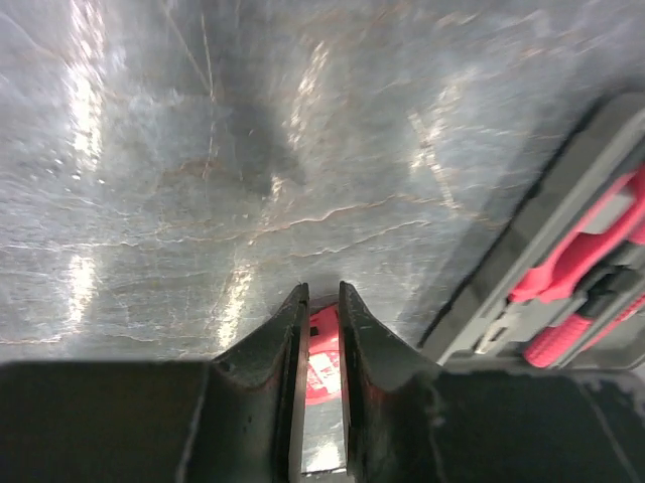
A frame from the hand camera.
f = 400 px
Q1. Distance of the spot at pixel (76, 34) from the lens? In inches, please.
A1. ~4.4 in

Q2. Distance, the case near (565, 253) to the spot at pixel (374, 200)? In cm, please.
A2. ~12.1 cm

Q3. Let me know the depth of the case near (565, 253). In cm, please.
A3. ~21.9 cm

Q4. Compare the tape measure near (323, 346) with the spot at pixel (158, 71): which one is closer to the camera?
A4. the spot at pixel (158, 71)

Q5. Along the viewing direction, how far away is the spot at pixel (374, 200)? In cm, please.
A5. ~18.0 cm

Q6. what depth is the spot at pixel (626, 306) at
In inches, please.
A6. ~10.7 in

